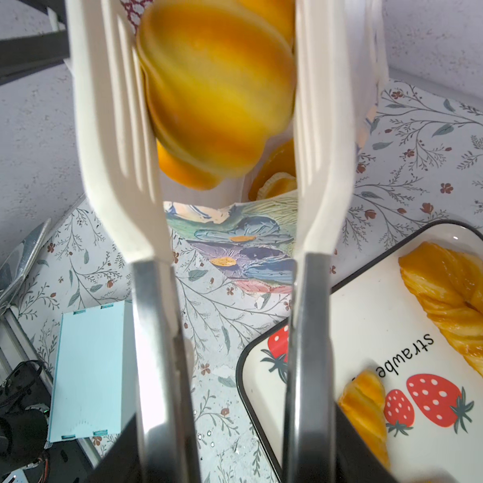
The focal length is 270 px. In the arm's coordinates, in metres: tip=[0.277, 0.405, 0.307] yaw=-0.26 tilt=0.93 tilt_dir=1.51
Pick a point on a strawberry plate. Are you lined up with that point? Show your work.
Strawberry plate: at (458, 435)
Where the gripper would land if it went straight down: (237, 389)
Error right in the picture ≈ 0.170 m
Error up in the picture ≈ -0.054 m
Picture right, in the arm's axes = (cos(yaw), sin(yaw)) = (cos(-0.26), sin(-0.26)) = (0.966, -0.257)
Picture up, in the arm's axes = (-sin(yaw), cos(yaw)) = (0.257, 0.966)
Move = error right × picture right + error up × picture up = 0.170 × (0.966, -0.257) + (-0.054) × (0.257, 0.966) = (0.150, -0.096) m
Target = tip + move = (0.277, 0.405) + (0.150, -0.096) = (0.427, 0.309) m
Distance to move = √(0.150² + (-0.096)²) = 0.178 m
Lined up (within 0.02 m)? 0.178 ≥ 0.02, so no
